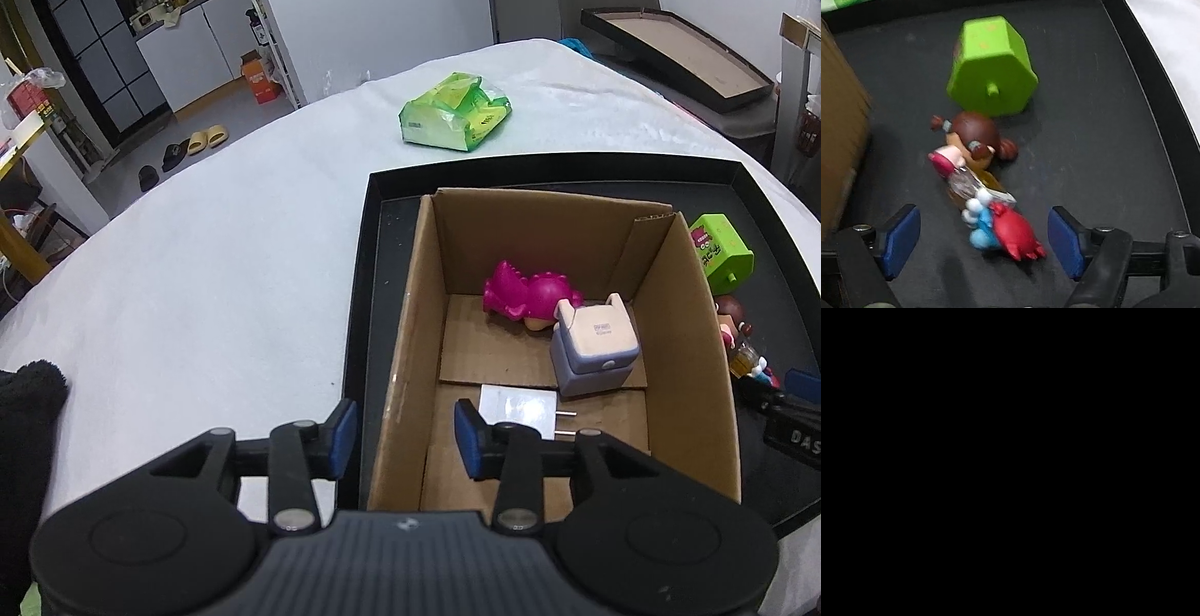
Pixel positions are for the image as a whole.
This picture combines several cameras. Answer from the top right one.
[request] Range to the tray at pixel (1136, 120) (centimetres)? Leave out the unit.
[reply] 22.3
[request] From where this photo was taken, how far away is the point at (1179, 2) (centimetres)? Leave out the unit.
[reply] 29.1
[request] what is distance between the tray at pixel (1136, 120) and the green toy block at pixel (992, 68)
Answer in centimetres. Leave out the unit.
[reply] 10.2
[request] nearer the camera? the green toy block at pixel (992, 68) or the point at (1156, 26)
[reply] green toy block at pixel (992, 68)
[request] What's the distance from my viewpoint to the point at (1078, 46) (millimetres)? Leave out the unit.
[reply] 272
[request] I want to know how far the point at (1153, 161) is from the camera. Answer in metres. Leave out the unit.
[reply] 0.203
